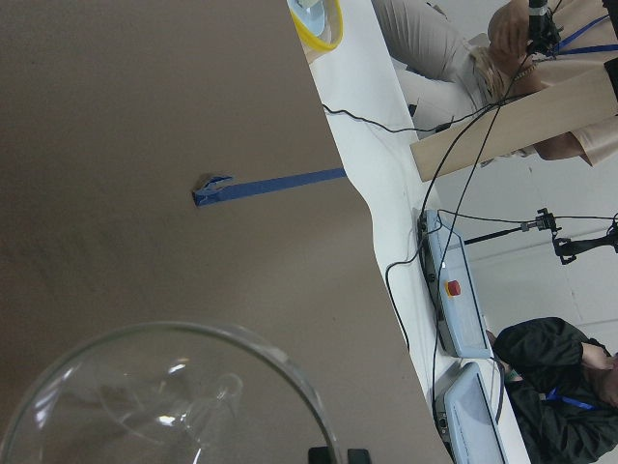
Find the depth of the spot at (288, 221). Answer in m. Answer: 0.355 m
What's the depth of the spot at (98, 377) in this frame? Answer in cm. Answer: 19.7 cm
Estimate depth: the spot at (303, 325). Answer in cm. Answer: 33.5 cm
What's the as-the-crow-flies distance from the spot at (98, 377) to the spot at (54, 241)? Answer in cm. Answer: 6.4 cm
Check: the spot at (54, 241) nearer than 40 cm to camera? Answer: Yes
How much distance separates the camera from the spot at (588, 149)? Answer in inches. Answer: 49.1 in
